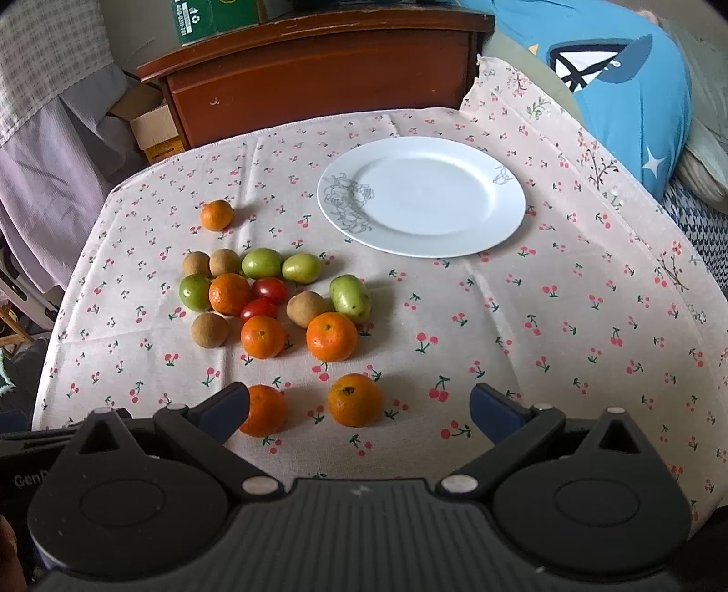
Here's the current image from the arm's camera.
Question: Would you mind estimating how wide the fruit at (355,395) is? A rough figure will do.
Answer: 3 cm

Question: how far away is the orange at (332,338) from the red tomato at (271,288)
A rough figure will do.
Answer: They're about 7 cm apart.

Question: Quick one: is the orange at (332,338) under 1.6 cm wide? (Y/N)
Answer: N

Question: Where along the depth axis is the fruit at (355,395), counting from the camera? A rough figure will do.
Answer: Around 18 cm.

